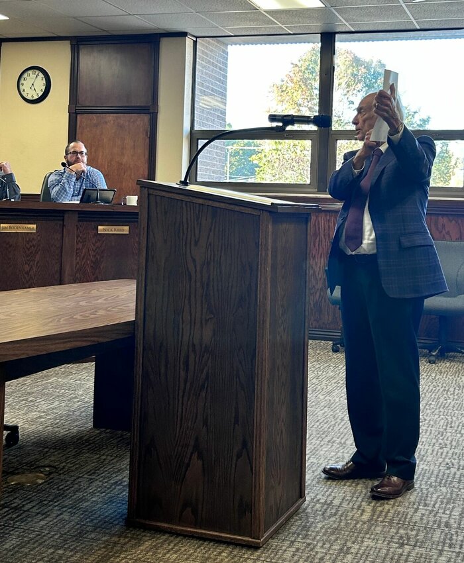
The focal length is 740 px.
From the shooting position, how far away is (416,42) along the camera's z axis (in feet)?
22.7

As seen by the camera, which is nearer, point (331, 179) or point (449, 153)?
point (331, 179)

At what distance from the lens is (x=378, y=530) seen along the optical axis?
2236mm

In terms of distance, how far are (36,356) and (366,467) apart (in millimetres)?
1425

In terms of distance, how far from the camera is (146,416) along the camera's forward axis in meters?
2.14

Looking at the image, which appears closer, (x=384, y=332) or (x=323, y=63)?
(x=384, y=332)

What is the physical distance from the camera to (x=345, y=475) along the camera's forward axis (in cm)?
273

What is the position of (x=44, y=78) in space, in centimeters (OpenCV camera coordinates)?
(-201, -217, 791)

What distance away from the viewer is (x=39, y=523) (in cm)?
224

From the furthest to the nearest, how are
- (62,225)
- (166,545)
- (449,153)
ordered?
(449,153)
(62,225)
(166,545)

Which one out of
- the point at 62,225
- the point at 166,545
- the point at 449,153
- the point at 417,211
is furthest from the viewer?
the point at 449,153

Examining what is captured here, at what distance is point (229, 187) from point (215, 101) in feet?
3.06

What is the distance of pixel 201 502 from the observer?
2.10 meters

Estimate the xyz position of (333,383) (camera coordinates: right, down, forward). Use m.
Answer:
(0.64, 0.64, 4.66)

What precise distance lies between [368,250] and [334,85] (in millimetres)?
4914

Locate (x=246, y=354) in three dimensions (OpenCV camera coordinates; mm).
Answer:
(41, 201, 2047)

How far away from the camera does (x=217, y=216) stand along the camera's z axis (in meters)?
2.07

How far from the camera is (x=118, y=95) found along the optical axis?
766 centimetres

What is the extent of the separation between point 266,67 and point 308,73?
1.52ft

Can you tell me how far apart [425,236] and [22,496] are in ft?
5.29

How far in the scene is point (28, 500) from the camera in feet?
7.98

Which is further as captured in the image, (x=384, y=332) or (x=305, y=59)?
(x=305, y=59)

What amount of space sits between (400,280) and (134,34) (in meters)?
5.84
